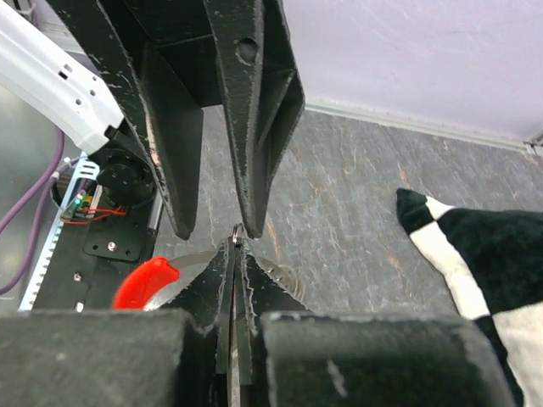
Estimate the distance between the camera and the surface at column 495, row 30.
About 23.9 inches.
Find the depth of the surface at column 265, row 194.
About 6.8 inches.
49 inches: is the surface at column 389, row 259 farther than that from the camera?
No.
